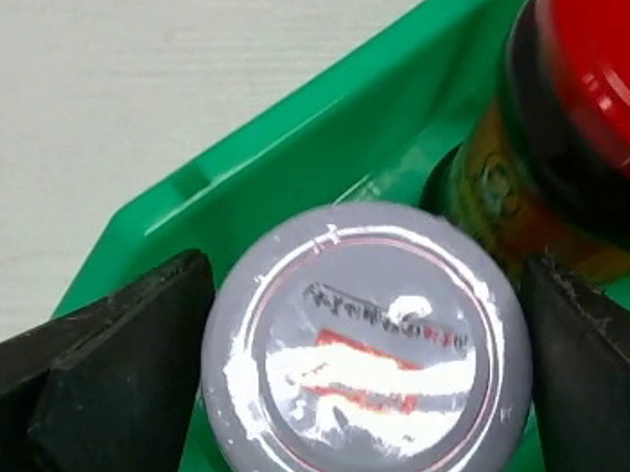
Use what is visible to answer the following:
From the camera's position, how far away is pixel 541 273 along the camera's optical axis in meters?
0.13

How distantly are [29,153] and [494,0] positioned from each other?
15.6cm

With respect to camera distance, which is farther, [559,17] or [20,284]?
[20,284]

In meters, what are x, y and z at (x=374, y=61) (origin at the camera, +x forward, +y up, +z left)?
(0.168, 0.042, -0.014)

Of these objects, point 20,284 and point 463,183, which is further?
point 20,284

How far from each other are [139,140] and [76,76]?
0.108ft

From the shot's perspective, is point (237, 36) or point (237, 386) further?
point (237, 36)

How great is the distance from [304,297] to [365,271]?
12 millimetres

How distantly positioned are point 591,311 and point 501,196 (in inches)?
2.19

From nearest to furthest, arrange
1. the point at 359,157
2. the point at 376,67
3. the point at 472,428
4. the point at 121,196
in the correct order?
the point at 472,428 < the point at 376,67 < the point at 359,157 < the point at 121,196

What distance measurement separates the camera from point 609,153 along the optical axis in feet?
0.36

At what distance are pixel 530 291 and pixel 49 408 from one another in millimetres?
88

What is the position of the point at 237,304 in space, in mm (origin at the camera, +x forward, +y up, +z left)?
(125, -12, 13)

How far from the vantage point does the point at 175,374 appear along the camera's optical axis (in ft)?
0.43

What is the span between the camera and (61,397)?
87 millimetres

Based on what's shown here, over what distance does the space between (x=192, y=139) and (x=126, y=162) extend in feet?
0.07

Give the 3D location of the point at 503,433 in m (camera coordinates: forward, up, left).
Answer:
(0.120, -0.034, -0.032)

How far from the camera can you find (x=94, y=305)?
0.11m

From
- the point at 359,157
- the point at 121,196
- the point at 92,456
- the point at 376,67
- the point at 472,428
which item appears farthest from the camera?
the point at 121,196

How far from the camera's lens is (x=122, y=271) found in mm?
157

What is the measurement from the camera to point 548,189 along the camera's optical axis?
13.0cm

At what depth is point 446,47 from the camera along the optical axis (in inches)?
7.17

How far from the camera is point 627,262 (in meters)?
0.14
